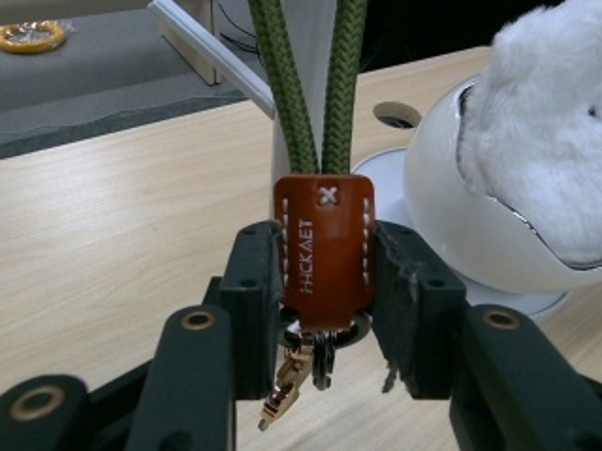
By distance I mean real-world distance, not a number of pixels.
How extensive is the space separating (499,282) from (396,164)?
13.8cm

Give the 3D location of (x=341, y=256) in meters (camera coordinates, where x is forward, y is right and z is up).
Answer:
(0.090, 0.009, -0.007)

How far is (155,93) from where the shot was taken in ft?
5.389

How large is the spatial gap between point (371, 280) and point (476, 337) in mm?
30

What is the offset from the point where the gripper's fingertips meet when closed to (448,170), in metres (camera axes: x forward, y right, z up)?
(0.091, 0.067, 0.035)

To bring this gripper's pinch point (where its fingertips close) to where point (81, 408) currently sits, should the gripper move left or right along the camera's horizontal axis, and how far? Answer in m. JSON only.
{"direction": "left", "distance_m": 0.038}

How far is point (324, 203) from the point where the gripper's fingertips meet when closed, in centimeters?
2.8

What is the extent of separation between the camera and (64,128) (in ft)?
4.657

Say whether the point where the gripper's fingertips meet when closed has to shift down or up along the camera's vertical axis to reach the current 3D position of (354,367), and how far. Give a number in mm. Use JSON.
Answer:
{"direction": "down", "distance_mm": 70}

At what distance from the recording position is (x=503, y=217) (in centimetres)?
18.9

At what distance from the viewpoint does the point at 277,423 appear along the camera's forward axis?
199 millimetres

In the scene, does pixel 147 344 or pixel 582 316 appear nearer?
pixel 147 344

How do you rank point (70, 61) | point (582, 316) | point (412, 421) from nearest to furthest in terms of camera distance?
point (412, 421)
point (582, 316)
point (70, 61)

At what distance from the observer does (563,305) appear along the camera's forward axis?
26.8 centimetres

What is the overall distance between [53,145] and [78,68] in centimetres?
53.1

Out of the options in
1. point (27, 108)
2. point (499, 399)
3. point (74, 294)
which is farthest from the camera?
point (27, 108)

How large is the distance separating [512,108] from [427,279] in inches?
5.42

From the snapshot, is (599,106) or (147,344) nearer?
(599,106)

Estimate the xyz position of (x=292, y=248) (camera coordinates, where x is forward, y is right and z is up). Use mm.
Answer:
(91, -2, -5)

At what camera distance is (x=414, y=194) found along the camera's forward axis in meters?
0.231

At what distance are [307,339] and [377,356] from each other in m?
0.153

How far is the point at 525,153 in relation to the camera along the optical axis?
184 millimetres

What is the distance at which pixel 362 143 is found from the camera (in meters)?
0.371

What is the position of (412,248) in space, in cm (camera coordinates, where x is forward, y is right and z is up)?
(8.8, 2.4, -0.5)

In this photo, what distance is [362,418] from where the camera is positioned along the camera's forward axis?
205mm

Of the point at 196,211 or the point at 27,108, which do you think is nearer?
the point at 196,211

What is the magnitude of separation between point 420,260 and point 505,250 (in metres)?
0.137
